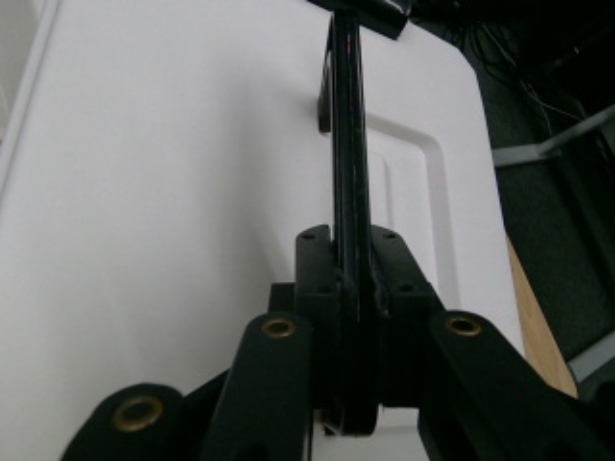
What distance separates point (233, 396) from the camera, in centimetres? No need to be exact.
about 6 centimeters
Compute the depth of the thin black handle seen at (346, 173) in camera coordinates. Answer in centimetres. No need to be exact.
about 10 centimeters
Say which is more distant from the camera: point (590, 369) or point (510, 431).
point (590, 369)
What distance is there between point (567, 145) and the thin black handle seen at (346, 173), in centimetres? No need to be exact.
about 182 centimeters
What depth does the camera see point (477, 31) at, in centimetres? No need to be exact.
about 165 centimeters
